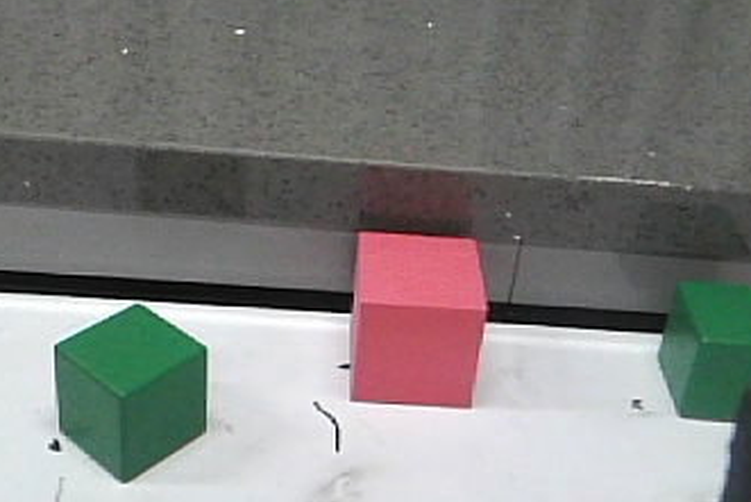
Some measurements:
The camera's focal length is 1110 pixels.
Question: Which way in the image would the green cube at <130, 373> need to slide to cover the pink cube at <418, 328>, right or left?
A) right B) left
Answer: A

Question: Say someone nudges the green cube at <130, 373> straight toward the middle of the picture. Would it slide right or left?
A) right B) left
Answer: A

